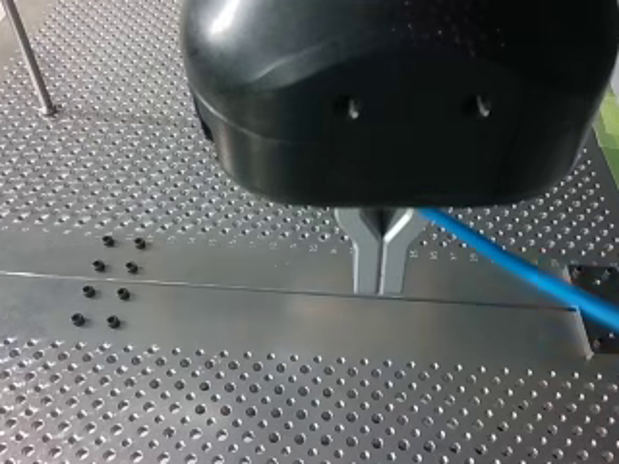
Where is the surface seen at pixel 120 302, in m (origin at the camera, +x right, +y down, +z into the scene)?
(-0.168, 0.063, 0.531)

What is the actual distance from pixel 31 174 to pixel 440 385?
0.469 m

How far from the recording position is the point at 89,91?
2.422ft

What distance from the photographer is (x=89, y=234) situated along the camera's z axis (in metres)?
0.584

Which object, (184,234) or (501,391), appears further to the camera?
(184,234)

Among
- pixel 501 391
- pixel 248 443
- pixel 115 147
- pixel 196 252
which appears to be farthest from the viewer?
pixel 115 147

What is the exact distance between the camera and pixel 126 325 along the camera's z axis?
51.6 cm

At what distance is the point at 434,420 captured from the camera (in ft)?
1.514

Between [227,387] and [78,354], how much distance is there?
12.7 cm

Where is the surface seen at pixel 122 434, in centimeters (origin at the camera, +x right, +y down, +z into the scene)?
(-14.2, 15.4, 45.1)

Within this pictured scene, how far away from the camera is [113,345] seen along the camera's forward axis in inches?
19.79

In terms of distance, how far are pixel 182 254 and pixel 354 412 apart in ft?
0.743

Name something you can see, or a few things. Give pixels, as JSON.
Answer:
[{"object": "blue cable", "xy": [587, 306]}]

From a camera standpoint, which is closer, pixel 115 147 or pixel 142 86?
pixel 115 147

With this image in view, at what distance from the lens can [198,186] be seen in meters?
0.634

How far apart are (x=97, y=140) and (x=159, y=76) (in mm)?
137

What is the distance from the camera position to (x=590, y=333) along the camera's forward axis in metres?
0.515

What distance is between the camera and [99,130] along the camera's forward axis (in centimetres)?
69.0
